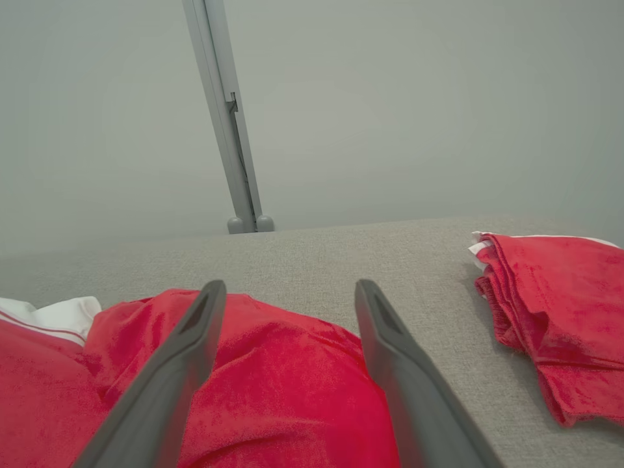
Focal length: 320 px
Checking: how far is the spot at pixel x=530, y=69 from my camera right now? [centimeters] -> ~60.7 centimeters
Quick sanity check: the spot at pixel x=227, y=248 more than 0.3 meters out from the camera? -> yep
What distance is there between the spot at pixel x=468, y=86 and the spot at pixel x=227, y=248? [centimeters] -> ~53.0 centimeters
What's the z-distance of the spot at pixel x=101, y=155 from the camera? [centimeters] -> ~68.6 centimeters
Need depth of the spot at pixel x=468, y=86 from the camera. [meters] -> ~0.623 meters
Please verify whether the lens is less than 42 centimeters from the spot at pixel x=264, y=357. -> yep
